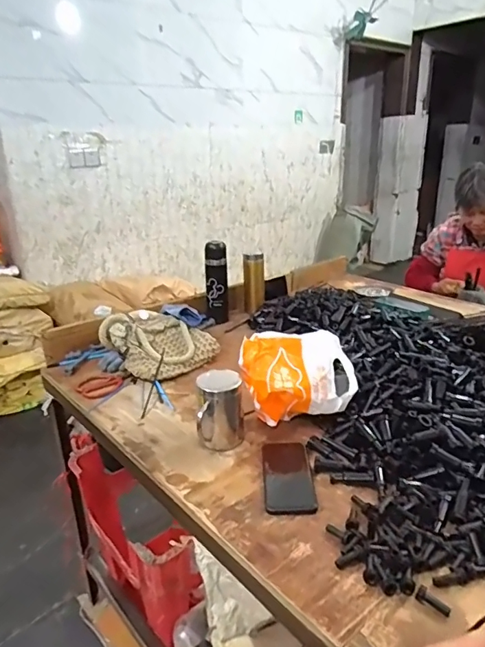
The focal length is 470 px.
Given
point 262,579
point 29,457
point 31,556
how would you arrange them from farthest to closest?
point 29,457 → point 31,556 → point 262,579

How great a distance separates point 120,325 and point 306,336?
44.6 centimetres

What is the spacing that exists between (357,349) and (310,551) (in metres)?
0.518

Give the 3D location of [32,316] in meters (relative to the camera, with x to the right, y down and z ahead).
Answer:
(-0.980, -0.034, 2.208)

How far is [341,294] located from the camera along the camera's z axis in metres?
1.335

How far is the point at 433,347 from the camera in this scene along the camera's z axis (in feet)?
3.370

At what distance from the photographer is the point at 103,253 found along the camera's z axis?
266.0 cm

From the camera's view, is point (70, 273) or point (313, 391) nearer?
point (313, 391)

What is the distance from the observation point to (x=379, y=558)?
22.83 inches

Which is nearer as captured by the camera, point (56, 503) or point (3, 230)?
point (56, 503)

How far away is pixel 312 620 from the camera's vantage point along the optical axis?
0.525 metres

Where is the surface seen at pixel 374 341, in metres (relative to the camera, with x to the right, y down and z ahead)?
(0.295, 0.041, 1.055)

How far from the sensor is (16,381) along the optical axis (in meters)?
2.209

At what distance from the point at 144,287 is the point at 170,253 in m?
0.591

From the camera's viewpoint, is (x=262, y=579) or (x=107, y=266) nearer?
(x=262, y=579)

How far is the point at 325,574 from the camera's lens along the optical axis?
577 mm

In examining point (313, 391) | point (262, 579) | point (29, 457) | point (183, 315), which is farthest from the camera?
point (29, 457)

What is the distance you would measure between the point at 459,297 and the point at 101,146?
1898 millimetres

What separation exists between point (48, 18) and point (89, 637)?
2.602 meters

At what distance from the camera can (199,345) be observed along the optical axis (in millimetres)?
1112

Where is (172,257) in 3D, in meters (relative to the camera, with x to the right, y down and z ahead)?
(-0.434, -0.409, 2.915)

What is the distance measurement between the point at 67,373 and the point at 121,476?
353 mm

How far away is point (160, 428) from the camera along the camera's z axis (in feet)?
2.853
